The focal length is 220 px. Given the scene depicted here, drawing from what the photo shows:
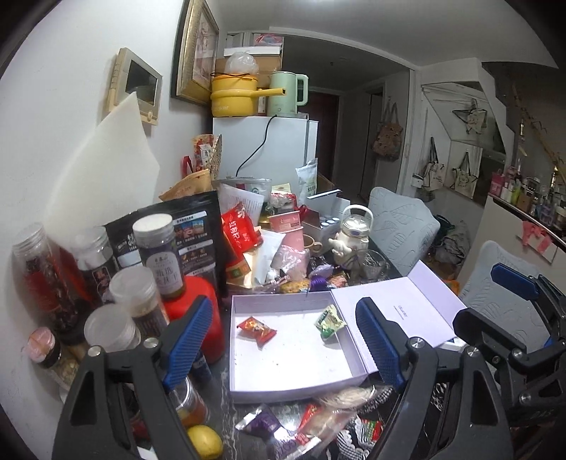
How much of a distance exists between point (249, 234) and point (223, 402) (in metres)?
0.390

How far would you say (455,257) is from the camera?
1.542 meters

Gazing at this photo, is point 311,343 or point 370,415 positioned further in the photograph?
point 311,343

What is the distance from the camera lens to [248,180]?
63.3 cm

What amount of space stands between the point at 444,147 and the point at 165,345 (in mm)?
2581

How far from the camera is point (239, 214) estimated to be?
0.587 meters

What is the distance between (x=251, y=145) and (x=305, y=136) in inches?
10.53

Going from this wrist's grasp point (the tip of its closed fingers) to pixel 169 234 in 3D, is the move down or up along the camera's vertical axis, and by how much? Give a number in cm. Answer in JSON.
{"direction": "up", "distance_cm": 4.1}

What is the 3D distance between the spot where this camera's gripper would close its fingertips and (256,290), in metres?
0.363

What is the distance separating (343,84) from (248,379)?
3674 millimetres

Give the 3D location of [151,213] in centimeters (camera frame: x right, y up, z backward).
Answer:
(-21.4, 4.2, -30.9)

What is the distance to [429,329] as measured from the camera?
0.343 m

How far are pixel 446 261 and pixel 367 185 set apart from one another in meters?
1.706

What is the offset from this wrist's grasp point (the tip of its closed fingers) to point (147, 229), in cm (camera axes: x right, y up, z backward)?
(-16.6, 4.7, -10.2)

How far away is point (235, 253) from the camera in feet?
1.439

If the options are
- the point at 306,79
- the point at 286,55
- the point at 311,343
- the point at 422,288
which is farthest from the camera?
the point at 286,55

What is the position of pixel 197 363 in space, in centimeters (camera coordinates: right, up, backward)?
(-13.2, -19.4, -28.2)

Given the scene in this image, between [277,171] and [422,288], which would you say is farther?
[277,171]

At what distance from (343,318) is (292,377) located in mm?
154

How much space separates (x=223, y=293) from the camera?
18.27 inches

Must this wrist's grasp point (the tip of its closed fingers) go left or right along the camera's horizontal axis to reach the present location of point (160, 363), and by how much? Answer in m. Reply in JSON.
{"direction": "left", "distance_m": 0.045}

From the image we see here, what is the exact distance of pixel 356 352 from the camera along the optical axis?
33.5cm

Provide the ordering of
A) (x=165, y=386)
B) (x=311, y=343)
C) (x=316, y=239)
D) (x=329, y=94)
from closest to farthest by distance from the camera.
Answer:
1. (x=165, y=386)
2. (x=311, y=343)
3. (x=316, y=239)
4. (x=329, y=94)

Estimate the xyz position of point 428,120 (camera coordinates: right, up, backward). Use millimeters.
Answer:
(1437, 1160, -1521)

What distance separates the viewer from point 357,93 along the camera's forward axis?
9.155 ft

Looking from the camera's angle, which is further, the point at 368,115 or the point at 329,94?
the point at 329,94

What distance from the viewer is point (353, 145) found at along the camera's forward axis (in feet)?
10.436
